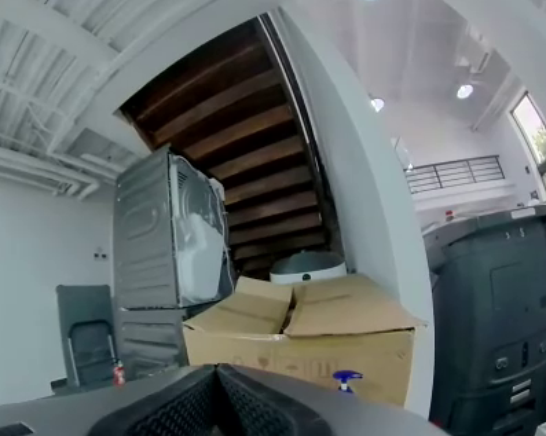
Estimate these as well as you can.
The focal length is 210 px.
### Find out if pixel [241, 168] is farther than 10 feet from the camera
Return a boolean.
False

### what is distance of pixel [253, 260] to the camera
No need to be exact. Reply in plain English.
Estimated at 8 feet.

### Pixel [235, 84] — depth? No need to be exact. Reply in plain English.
5 feet or so.

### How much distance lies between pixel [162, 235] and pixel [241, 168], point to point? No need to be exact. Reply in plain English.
Somewhere around 4 feet.

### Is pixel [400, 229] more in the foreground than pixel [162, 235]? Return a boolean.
True

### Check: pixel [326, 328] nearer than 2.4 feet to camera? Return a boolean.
True

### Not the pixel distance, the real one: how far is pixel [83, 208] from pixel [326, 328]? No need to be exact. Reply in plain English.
My estimate is 9 feet.

